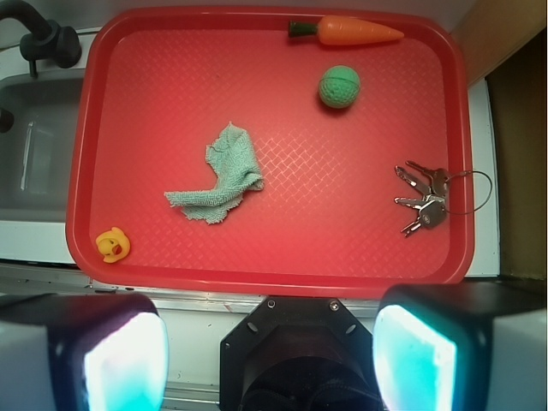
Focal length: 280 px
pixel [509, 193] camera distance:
0.273 metres.
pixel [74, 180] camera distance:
0.282 metres.
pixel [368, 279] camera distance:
0.275 metres.
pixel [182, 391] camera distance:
0.279 metres.
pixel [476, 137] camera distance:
0.287 metres.
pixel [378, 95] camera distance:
0.297 metres.
